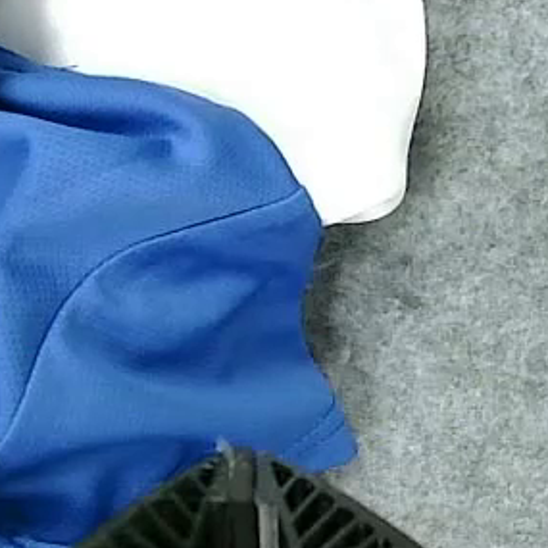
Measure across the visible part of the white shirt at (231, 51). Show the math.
Actual span ≈ 10.0 cm
Opposite edges: (18, 51), (423, 51)
Span in pixels = 423 - 18 = 405 px
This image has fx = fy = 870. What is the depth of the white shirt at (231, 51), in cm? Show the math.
Distance from the camera = focal length × actual span / span in pixels = 870 × 10.0 / 405 = 21.5 cm
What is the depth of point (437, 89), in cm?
25.9
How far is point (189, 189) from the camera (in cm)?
18.6
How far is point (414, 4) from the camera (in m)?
0.22
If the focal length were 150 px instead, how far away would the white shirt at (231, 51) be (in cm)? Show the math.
Distance from the camera = focal length × actual span / span in pixels = 150 × 10.0 / 405 = 3.7 cm
